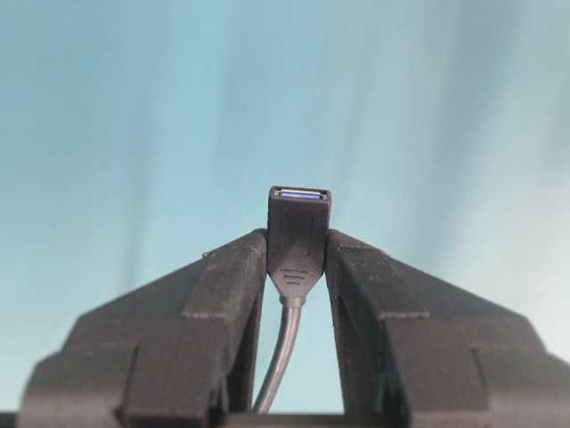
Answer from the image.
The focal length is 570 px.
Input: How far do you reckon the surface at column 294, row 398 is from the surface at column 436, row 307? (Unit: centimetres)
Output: 20.3 cm
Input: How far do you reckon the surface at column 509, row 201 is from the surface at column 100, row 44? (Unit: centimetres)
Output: 19.9 cm
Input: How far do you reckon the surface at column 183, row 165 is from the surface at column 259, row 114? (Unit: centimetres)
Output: 4.0 cm
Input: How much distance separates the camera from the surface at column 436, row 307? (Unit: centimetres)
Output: 8.7 cm
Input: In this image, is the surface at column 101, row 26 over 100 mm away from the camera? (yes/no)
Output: Yes
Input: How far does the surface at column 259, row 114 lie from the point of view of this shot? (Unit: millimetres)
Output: 246 mm
